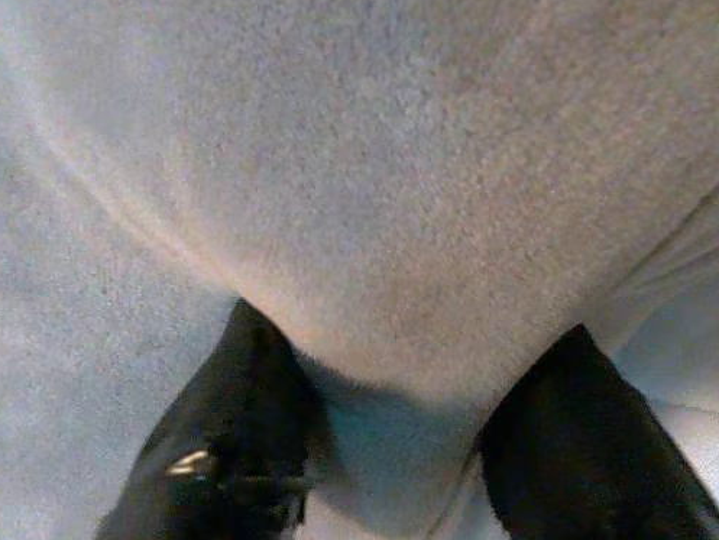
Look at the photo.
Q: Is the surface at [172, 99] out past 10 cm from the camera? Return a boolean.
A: False
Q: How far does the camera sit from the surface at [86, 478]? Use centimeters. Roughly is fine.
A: 12 cm.
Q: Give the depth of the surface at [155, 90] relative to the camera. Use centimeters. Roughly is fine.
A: 7 cm.
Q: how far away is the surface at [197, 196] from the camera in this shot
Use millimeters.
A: 72 mm.
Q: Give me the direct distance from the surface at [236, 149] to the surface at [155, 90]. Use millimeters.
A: 13 mm.
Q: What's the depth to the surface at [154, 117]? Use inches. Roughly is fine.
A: 3 in.
